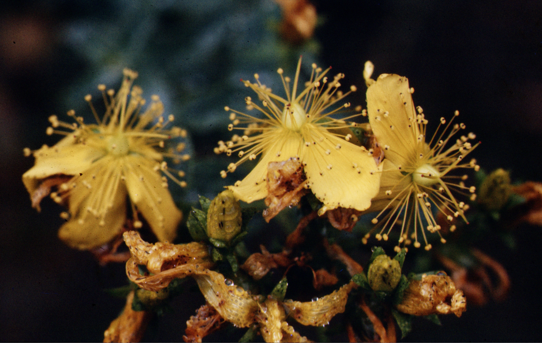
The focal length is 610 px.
> I want to know how far pixel column 155, row 9 is from the yellow flower located at column 414, row 162. Roughly is fine.
6 cm
> For this image, determine the depth of the wilted brown flower located at column 433, row 297. Roughly is fine.
7 cm
> Identify the one closer to the camera: pixel column 155, row 9 or the yellow flower located at column 414, row 162.
The yellow flower located at column 414, row 162
> What's the camera's distance to pixel column 354, row 191? Roughly is fine.
7 cm
> Pixel column 216, row 40 to the wilted brown flower located at column 433, row 297, how far? Roughly is fine.
6 cm
> How far is pixel column 94, row 56 from where the picture was taken? Roughly is fine.
11 cm
> Work out how far pixel column 216, row 40 is from the camera's viewpoint. Roughly is fine.
11 cm
